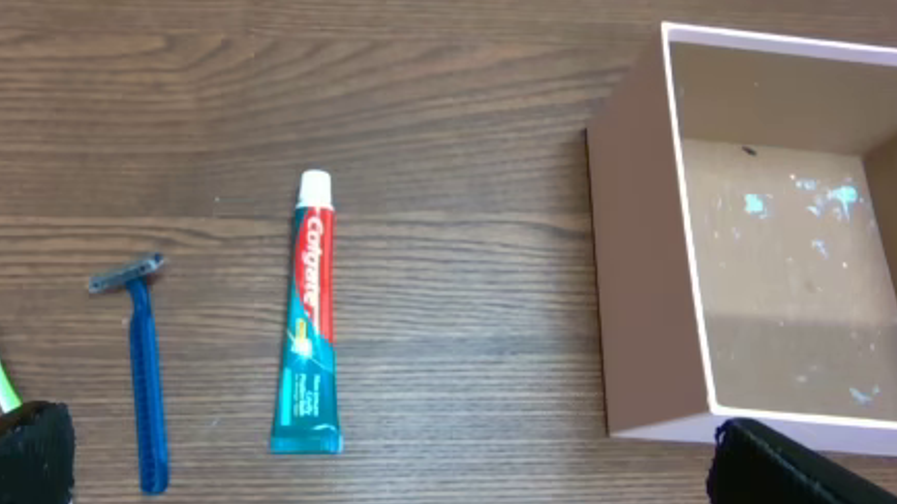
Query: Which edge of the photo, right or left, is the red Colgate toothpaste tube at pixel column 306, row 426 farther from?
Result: right
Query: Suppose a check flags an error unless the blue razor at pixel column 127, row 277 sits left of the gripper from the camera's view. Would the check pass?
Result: yes
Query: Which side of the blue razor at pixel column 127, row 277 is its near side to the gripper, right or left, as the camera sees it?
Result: right
